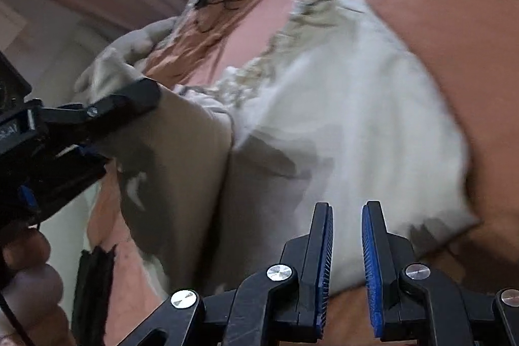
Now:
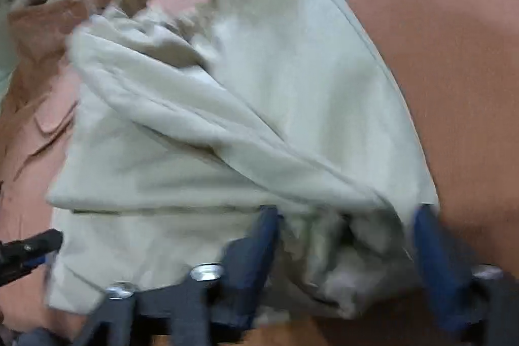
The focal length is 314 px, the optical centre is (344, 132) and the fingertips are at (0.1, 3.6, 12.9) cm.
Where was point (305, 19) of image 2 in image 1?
[349, 42]
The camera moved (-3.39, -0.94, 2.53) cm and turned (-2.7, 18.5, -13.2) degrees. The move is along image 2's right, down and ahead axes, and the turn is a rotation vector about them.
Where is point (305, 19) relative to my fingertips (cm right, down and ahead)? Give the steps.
In image 1: (349, 42)
Lens distortion: too large to triangulate
Depth by eye ≈ 26.6 cm
Right of the camera ≈ -3.5 cm
Down from the camera ≈ -10.1 cm
From the fingertips = (right, down, depth) - fingertips = (-3.5, -10.1, 26.6) - (0.1, 3.6, 12.9) = (-3.6, -13.7, 13.7) cm
If I closed now, would that point be between the fingertips? no
